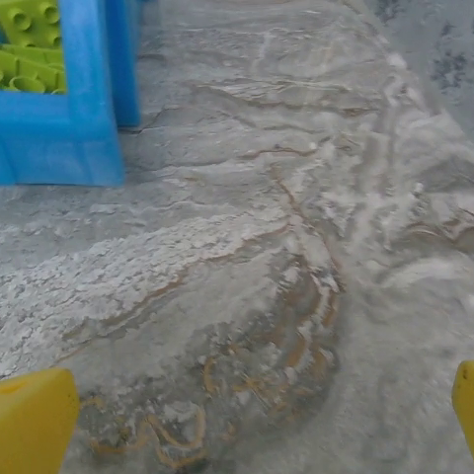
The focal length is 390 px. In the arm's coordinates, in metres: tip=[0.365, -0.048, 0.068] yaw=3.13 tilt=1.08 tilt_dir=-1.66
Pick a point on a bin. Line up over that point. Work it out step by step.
Bin: at (53, 148)
Going straight down, the gripper lands at: (245, 425)
Gap right in the image: about -0.074 m
Gap up in the image: about 0.079 m
Image right, in the arm's axes = (cos(yaw), sin(yaw)) = (cos(3.13), sin(3.13)) = (-1.000, 0.012)
Image up, in the arm's axes = (-sin(yaw), cos(yaw)) = (-0.012, -1.000)
Move = gap right * image right + gap up * image up = -0.074 * (-1.000, 0.012) + 0.079 * (-0.012, -1.000) = (0.073, -0.080) m
Target = tip + move = (0.365, -0.048) + (0.073, -0.080) = (0.438, -0.128) m
Length of the move = sqrt(0.073^2 + (-0.080)^2) = 0.108 m
Lined up to begin with (within 0.02 m)? 0.108 >= 0.02, so no
